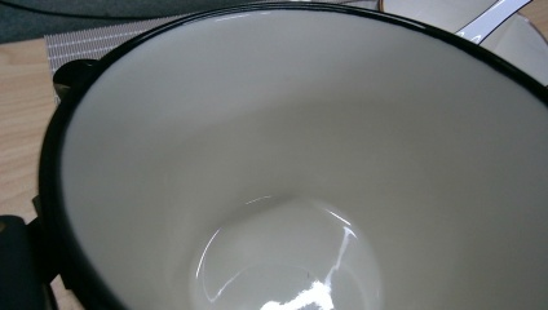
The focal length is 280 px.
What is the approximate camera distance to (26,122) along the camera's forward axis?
0.185 meters

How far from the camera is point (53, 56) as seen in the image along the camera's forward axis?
0.214 m

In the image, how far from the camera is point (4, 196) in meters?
0.161

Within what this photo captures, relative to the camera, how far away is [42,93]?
0.198 metres

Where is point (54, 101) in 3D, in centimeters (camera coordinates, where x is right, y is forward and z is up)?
(-15.4, 19.6, 3.8)

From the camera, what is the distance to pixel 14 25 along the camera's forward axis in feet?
3.605

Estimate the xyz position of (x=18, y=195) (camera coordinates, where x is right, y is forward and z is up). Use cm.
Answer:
(-14.9, 16.2, -2.4)

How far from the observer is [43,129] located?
0.184 metres

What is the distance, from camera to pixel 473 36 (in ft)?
0.648

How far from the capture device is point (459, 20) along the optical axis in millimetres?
208

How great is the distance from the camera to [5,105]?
0.189 m

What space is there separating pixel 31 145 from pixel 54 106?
3.2 centimetres

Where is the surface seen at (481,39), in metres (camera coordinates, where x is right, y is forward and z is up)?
(0.145, 0.195, 0.081)
